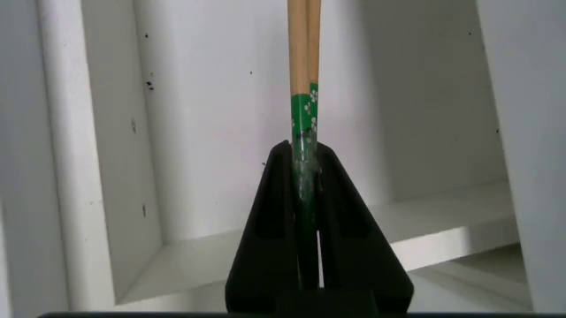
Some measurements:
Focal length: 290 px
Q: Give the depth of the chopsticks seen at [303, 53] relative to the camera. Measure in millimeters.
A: 94mm
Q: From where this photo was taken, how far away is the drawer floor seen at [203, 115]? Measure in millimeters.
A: 273mm
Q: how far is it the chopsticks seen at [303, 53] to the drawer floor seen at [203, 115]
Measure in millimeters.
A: 196mm
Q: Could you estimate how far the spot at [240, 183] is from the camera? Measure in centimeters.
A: 27.4cm
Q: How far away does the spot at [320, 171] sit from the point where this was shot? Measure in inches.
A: 3.8in
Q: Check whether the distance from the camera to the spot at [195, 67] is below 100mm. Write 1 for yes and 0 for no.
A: 0
